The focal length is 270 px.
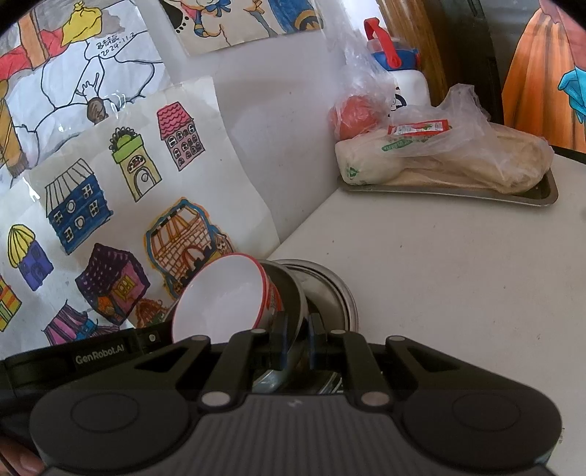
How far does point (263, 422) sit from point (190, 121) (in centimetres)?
26.0

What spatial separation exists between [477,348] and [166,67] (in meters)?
0.35

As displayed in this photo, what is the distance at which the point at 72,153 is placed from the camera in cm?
15.4

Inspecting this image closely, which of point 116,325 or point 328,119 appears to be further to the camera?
point 328,119

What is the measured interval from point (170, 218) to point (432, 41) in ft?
1.56

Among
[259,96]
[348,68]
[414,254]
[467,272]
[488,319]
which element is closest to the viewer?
[488,319]

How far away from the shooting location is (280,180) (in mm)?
327

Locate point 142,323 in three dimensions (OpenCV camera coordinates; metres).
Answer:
(-0.148, 0.066, 0.226)

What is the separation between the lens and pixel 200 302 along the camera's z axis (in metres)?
0.19

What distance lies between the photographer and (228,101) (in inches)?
9.87

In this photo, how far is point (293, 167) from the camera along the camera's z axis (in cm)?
33.8

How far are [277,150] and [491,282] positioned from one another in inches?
10.74

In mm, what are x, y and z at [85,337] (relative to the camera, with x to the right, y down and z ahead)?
(-193, 75, 185)

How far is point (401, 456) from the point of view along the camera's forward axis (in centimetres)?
3.6

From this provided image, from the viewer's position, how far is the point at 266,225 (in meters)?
0.31

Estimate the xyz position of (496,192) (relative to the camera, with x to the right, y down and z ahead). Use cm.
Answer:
(22.5, -7.0, 23.8)

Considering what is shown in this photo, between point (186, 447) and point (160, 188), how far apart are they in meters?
0.23

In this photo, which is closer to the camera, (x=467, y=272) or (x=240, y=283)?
(x=240, y=283)

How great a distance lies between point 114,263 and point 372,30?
45.9cm

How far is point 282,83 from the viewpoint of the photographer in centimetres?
29.5

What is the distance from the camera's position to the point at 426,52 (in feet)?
1.04

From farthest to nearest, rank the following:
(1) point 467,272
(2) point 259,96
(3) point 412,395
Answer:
(2) point 259,96 > (1) point 467,272 > (3) point 412,395

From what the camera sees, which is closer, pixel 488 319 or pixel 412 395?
pixel 412 395
